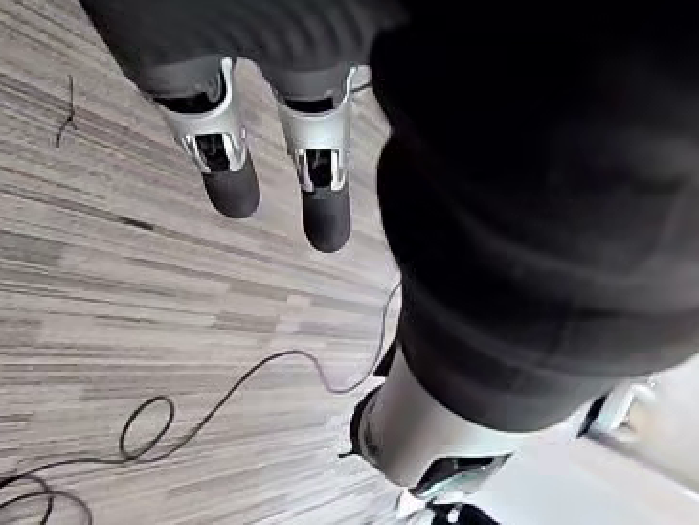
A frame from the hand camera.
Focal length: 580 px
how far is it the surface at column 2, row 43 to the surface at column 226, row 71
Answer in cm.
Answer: 66.2
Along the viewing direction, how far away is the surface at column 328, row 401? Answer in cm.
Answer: 157.0
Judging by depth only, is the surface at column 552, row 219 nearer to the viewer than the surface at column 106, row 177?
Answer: yep
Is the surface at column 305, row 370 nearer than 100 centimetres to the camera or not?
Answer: nope
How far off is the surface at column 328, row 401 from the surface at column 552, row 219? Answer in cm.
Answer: 154.7
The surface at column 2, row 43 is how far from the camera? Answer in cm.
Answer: 68.4
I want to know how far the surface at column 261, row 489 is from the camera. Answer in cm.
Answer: 145.7
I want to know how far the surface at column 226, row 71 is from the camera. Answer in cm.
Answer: 14.4
